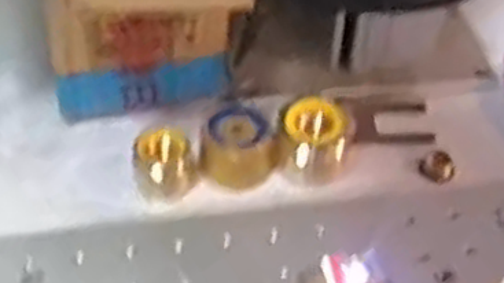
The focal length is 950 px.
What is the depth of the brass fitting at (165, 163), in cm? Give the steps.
Opposite edges: (165, 125), (165, 200)
True span ≈ 4.1 cm
Apparent span = 200 - 125 = 75 px
Depth = focal length · true span / apparent span = 950 · 4.1 / 75 = 51.9 cm
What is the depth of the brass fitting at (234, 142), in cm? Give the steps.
Opposite edges: (238, 104), (238, 190)
True span ≈ 4.8 cm
Apparent span = 190 - 104 = 86 px
Depth = focal length · true span / apparent span = 950 · 4.8 / 86 = 53.0 cm
